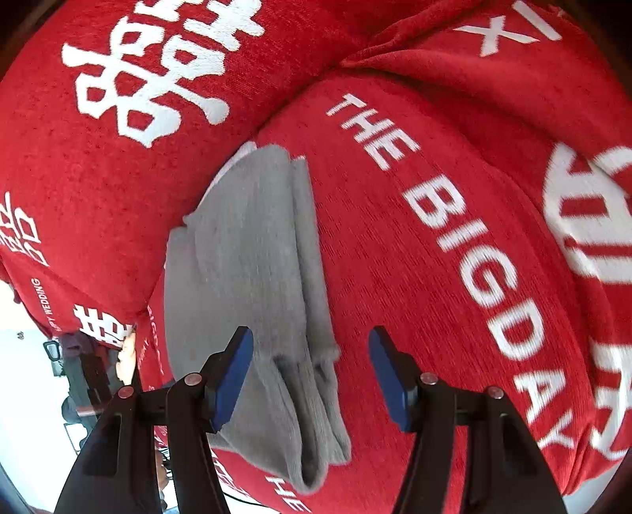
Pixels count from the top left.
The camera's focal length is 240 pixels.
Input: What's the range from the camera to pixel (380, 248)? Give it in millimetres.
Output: About 134 millimetres from the camera.
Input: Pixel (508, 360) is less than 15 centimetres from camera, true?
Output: yes
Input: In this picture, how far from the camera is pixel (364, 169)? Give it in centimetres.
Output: Close to 14.7 centimetres.
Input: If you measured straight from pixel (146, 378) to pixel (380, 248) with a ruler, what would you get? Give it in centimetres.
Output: Roughly 90.1 centimetres.
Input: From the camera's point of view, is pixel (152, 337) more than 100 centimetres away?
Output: no
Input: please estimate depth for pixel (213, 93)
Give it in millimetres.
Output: Estimated at 157 millimetres.
